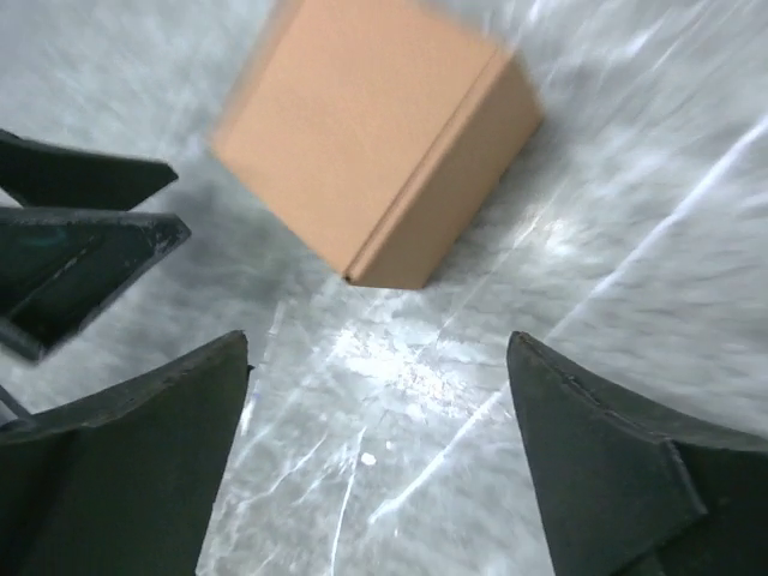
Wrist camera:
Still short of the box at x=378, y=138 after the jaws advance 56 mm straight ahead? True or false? true
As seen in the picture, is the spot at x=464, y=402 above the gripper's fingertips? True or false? false
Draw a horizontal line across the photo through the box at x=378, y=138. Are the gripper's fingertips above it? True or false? false
